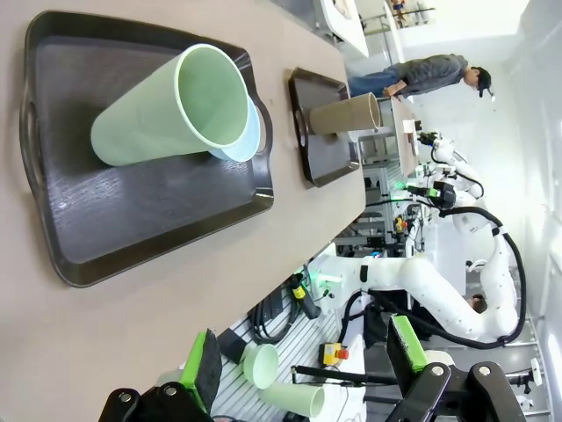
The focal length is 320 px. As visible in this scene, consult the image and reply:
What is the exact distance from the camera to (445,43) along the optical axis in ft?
11.42

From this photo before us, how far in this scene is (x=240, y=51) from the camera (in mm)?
497

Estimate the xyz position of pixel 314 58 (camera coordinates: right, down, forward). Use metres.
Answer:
(0.100, -0.452, 0.839)

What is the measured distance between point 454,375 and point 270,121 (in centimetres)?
51.3

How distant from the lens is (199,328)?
42.9 centimetres

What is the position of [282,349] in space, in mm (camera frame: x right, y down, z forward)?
(7, 389, 879)

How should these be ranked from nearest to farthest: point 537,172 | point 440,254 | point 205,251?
point 205,251 → point 440,254 → point 537,172

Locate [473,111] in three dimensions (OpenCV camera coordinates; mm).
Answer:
(2873, -1554, 3956)

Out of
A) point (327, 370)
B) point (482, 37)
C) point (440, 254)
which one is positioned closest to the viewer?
point (327, 370)

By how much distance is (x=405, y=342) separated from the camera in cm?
10.4

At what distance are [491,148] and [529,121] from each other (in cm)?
77.1

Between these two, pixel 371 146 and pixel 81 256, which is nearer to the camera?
pixel 81 256

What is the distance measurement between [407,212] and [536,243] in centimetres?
303.4

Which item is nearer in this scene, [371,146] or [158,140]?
[158,140]

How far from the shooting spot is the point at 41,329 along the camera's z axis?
9.29 inches

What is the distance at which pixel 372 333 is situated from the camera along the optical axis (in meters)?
2.40

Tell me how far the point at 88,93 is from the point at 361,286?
951 mm

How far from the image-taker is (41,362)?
0.749 feet

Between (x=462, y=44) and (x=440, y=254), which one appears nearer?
(x=440, y=254)

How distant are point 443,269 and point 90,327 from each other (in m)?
2.52

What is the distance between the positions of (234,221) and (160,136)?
0.805 feet

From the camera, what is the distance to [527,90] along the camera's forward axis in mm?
3243

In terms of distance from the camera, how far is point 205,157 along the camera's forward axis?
0.45 m
